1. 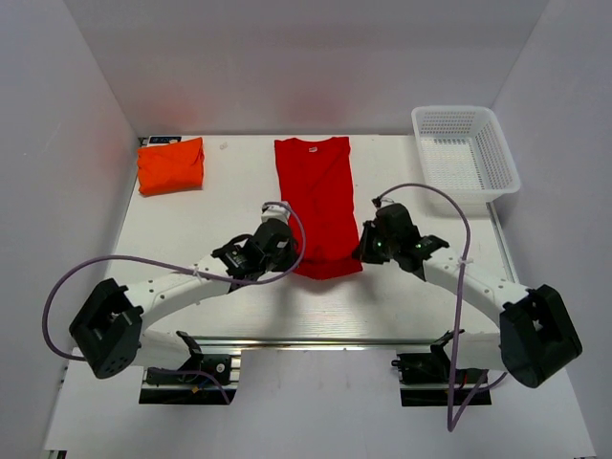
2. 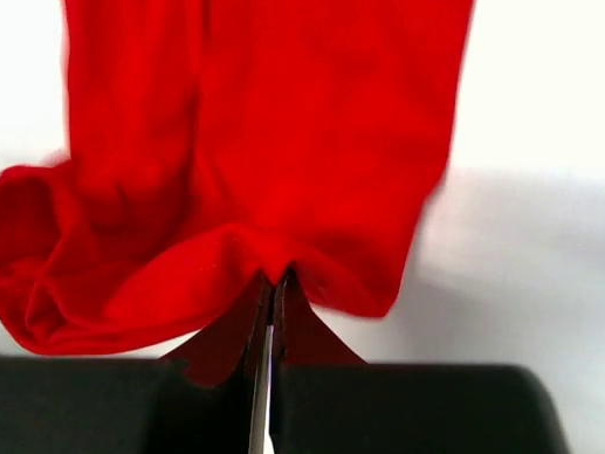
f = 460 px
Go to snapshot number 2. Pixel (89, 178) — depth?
Depth: 24.4 centimeters.
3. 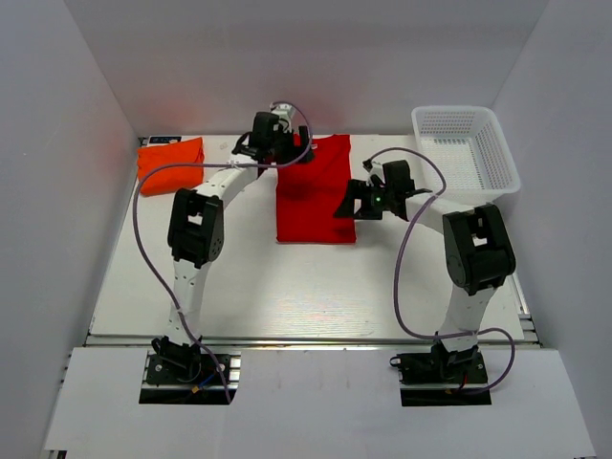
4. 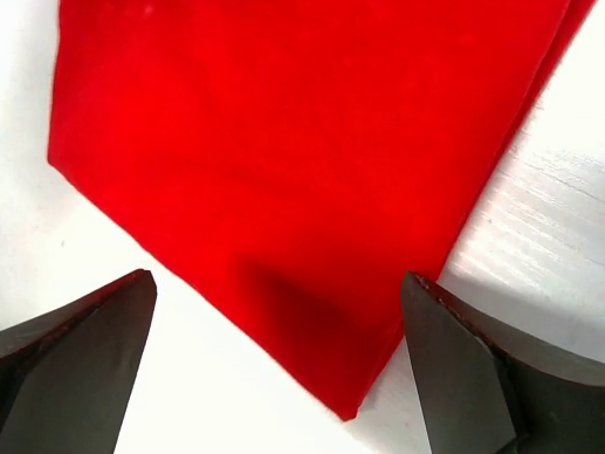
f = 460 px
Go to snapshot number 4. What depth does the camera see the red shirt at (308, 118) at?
Close to 18.4 centimeters.
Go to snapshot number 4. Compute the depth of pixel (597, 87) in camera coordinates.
I'd say 13.1 centimeters.
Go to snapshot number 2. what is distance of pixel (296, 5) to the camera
I'd estimate 20.3 centimeters.
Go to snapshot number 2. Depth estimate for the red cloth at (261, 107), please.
22.5 centimeters.
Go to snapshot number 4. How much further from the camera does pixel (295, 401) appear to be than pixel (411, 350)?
Just about 7.8 centimeters.
